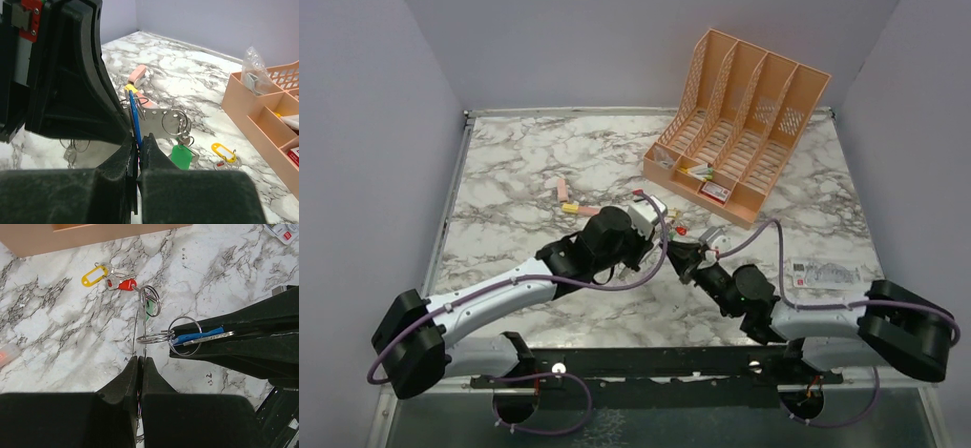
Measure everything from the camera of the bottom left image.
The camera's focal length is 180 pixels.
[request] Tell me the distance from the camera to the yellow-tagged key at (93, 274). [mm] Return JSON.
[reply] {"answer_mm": 313}
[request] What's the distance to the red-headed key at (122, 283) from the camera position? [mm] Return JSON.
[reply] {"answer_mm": 314}
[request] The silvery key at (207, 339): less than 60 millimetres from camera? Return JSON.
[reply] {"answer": false}
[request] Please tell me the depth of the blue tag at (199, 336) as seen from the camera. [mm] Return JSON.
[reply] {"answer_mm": 112}
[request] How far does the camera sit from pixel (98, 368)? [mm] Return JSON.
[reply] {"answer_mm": 289}
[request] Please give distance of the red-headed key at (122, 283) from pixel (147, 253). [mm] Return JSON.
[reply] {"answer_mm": 74}
